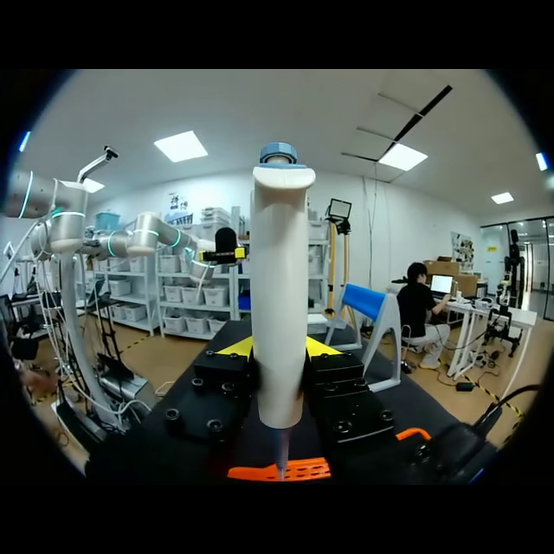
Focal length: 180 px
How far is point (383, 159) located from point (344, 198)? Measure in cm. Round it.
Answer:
Looks like 96 centimeters.
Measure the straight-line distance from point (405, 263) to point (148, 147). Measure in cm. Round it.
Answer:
Close to 447 centimeters.
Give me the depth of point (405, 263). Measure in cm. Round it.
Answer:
It's about 274 centimeters away.
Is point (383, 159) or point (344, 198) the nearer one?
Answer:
Going with point (383, 159).
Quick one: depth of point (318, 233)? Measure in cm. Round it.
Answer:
About 217 centimeters from the camera.
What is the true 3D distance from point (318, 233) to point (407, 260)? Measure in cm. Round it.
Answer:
193 centimeters
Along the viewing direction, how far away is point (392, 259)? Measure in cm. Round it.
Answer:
273 centimeters from the camera.
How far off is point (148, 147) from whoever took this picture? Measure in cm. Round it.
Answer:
Roughly 153 centimeters.
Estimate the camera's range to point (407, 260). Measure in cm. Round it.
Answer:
Roughly 274 centimeters.
